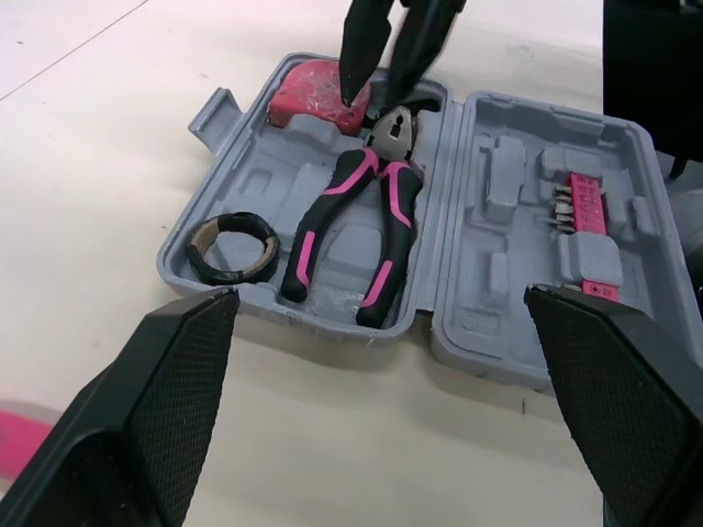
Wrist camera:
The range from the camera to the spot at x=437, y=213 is 0.23m.
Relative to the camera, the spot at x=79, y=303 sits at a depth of 0.22m.
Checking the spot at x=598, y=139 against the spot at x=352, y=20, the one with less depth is the spot at x=352, y=20.
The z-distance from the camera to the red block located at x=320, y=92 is 0.27m.
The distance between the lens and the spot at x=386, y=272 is 0.20m.
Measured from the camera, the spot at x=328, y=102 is 0.27m away.
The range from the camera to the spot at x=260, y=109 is 0.27m.
